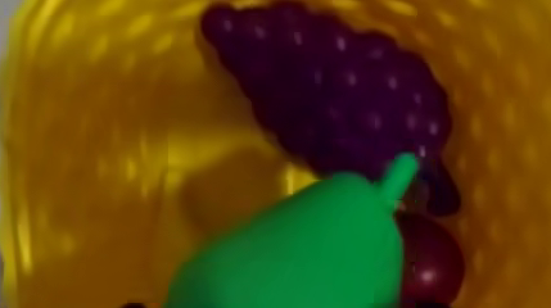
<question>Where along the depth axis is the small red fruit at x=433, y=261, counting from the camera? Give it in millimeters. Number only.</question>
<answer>202</answer>
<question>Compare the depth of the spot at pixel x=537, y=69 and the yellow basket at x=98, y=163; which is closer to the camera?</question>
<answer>spot at pixel x=537, y=69</answer>
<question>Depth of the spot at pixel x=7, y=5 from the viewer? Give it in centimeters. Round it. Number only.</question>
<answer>25</answer>
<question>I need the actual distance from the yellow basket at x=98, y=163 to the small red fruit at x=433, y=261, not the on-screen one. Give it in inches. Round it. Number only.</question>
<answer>6</answer>
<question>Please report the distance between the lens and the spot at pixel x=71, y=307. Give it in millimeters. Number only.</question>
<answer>165</answer>
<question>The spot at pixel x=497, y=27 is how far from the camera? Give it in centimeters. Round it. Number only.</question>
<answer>17</answer>
